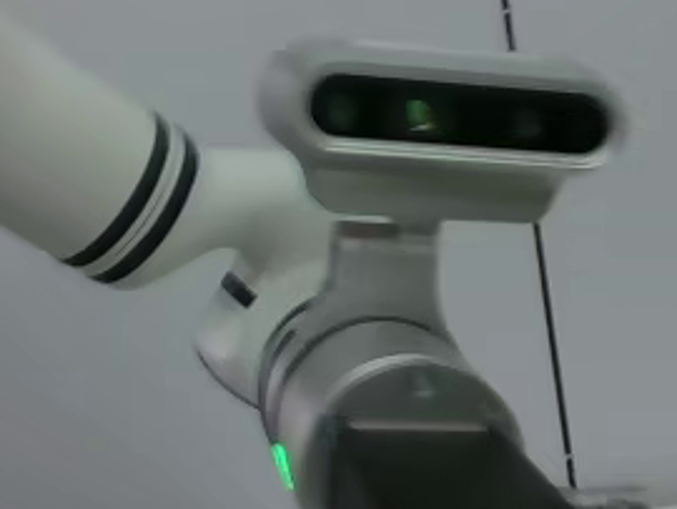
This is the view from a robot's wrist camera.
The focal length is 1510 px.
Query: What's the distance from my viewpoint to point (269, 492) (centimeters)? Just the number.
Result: 81.2
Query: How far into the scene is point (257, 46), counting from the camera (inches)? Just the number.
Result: 30.3
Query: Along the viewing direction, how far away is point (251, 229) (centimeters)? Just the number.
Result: 49.7
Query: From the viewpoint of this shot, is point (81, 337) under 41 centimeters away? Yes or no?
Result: No.
